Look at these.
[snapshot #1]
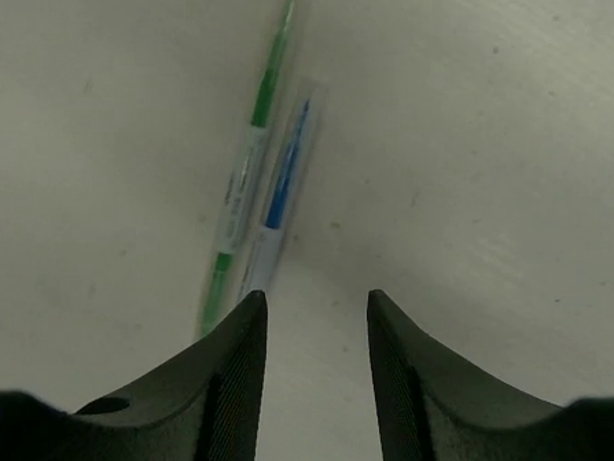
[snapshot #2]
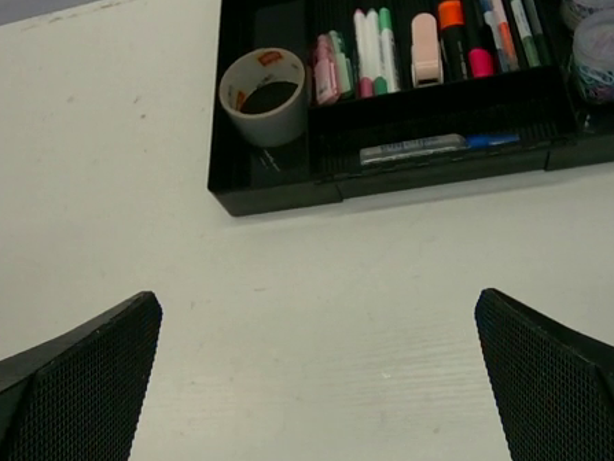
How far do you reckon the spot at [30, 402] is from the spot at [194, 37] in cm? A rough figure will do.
about 59 cm
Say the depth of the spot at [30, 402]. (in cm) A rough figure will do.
about 9 cm
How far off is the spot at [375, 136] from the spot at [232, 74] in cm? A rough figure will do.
about 15 cm
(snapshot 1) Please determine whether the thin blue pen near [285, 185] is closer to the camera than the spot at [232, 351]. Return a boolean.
false
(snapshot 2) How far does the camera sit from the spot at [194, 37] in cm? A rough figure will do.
about 62 cm
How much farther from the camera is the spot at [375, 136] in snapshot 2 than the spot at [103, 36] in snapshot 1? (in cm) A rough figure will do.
31 cm
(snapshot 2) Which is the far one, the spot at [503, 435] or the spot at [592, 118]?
the spot at [592, 118]
